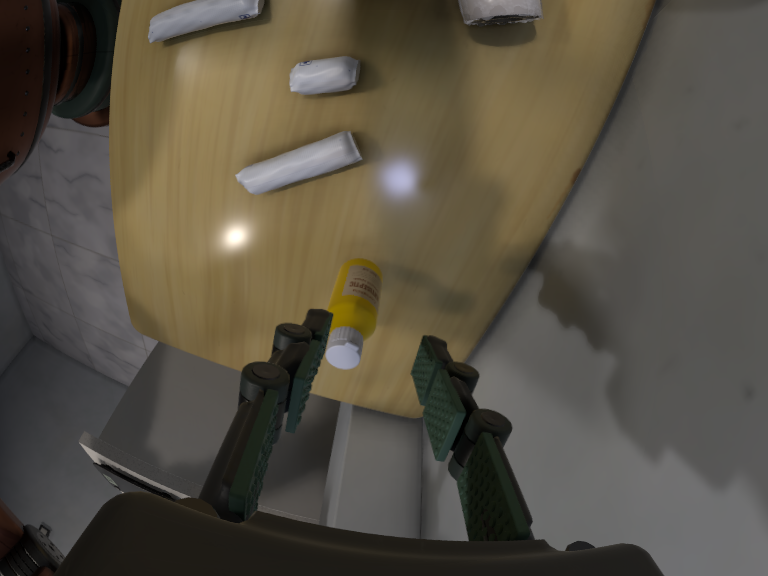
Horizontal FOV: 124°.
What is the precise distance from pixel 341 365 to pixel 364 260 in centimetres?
10.6

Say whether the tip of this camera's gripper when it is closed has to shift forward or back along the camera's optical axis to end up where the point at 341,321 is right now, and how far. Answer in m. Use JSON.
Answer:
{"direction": "forward", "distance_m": 0.099}

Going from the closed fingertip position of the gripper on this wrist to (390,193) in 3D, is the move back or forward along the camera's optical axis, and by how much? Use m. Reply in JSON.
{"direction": "forward", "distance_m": 0.122}

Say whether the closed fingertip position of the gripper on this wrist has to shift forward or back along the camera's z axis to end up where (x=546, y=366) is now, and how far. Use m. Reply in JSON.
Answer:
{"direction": "forward", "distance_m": 0.084}

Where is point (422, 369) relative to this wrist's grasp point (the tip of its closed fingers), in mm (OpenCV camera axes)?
(24, 5, 4)

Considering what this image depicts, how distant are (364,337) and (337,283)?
0.058 meters

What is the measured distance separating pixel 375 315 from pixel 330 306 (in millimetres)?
36

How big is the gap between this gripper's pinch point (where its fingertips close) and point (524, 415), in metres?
0.163

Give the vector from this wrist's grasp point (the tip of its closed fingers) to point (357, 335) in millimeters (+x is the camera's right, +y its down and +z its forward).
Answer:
(-14, 0, 92)

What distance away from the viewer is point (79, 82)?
40.1 centimetres

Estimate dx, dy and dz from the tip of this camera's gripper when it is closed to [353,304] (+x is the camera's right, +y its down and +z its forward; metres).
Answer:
(-0.018, -0.022, 0.103)

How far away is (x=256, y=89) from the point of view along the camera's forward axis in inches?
9.47

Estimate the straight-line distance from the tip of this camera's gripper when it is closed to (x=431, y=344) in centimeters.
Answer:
3.1

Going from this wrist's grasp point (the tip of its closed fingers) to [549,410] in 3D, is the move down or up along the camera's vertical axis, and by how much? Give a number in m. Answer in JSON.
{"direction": "down", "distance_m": 0.054}

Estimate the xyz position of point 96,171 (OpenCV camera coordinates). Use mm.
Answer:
(-1206, -489, 1085)

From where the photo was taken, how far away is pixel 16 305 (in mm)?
1622

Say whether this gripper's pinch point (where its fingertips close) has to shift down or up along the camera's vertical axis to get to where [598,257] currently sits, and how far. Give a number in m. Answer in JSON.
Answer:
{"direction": "up", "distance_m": 0.057}

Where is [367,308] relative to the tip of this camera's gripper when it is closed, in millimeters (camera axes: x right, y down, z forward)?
(-8, -19, 107)

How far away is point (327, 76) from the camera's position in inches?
8.39

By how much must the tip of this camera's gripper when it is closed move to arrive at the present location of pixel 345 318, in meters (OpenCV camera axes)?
(-0.024, -0.012, 0.099)
